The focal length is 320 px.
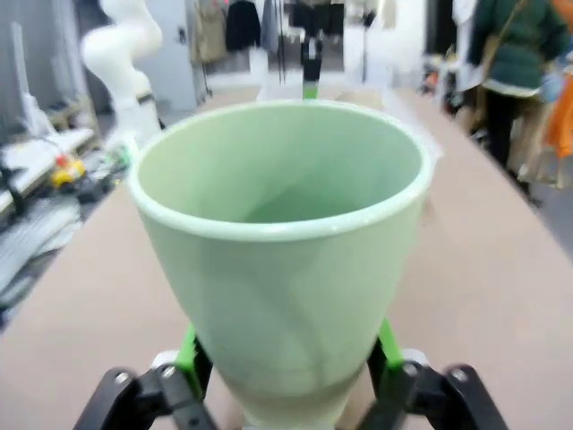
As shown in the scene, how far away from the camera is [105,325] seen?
0.24 metres

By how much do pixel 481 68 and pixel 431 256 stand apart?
6.073 ft

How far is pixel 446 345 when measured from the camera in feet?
0.70

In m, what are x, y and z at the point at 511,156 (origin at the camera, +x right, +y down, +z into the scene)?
(1.577, -0.487, 1.863)

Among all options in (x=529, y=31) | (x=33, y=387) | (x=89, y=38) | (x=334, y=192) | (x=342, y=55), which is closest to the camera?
(x=334, y=192)

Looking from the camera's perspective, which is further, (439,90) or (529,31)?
(439,90)

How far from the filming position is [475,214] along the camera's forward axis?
0.34 m

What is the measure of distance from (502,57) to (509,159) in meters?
0.88

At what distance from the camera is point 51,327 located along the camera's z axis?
0.24 meters

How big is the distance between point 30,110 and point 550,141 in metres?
3.20

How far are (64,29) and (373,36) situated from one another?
356.6cm

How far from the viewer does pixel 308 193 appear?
0.13 metres

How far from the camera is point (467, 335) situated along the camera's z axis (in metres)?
0.22

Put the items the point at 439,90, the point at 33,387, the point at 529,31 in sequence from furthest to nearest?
the point at 439,90 > the point at 529,31 > the point at 33,387

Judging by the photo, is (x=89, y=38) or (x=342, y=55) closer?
(x=89, y=38)

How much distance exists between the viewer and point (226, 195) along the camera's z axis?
12.5 centimetres

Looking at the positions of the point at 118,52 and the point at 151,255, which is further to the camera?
the point at 118,52

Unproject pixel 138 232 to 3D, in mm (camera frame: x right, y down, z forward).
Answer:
(-172, 8, 348)

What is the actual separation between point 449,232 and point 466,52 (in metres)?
1.85

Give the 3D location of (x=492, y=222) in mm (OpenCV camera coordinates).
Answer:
(240, -3, 327)

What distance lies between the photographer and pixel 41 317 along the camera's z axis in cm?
24.4

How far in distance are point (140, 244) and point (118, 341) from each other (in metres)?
0.13

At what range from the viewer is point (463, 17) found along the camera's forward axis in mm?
1459
